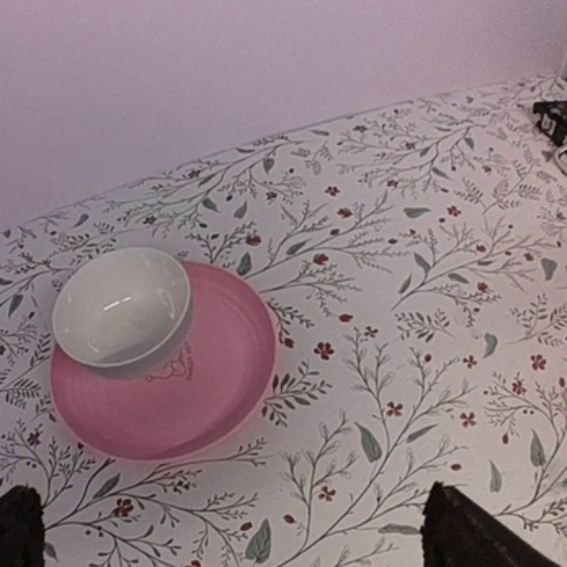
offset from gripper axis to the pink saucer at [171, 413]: 5.0 centimeters to the left, 16.3 centimeters down.
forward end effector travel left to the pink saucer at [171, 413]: 22.0 centimeters.
